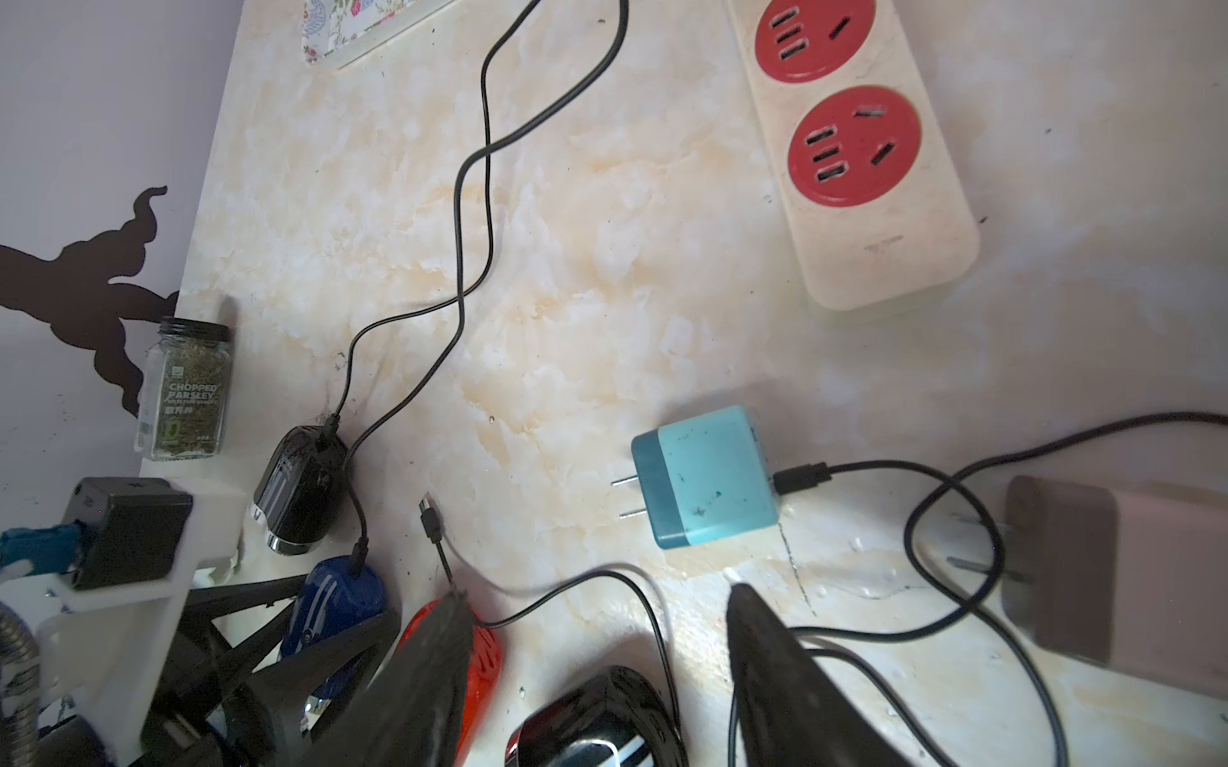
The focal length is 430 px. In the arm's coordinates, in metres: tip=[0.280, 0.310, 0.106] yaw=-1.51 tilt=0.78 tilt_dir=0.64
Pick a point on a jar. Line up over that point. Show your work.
Jar: at (185, 385)
Going straight down, the gripper lands at: (693, 550)
Offset right in the picture ≈ -0.408 m
Offset up in the picture ≈ 0.076 m
Picture right, in the arm's axes = (cos(yaw), sin(yaw)) = (cos(-1.51), sin(-1.51)) = (0.061, -0.998)
Picture up, in the arm's axes = (-sin(yaw), cos(yaw)) = (0.998, 0.061)
Move = offset right × picture right + offset up × picture up = -0.408 × (0.061, -0.998) + 0.076 × (0.998, 0.061) = (0.051, 0.412) m
Goal = tip + move = (0.280, 0.310) + (0.051, 0.412) = (0.331, 0.722) m
Length of the move = √(0.051² + 0.412²) = 0.415 m
Already lined up (within 0.02 m)? 0.415 ≥ 0.02, so no
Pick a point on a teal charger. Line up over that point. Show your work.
Teal charger: at (701, 467)
Going straight down, the gripper lands at: (693, 550)
Offset right in the picture ≈ 0.005 m
Offset up in the picture ≈ 0.028 m
Picture right, in the arm's axes = (cos(yaw), sin(yaw)) = (cos(-1.51), sin(-1.51)) = (0.061, -0.998)
Picture up, in the arm's axes = (-sin(yaw), cos(yaw)) = (0.998, 0.061)
Move = offset right × picture right + offset up × picture up = 0.005 × (0.061, -0.998) + 0.028 × (0.998, 0.061) = (0.028, -0.003) m
Goal = tip + move = (0.280, 0.310) + (0.028, -0.003) = (0.308, 0.307) m
Length of the move = √(0.028² + (-0.003)²) = 0.028 m
Already lined up (within 0.02 m)? 0.028 ≥ 0.02, so no
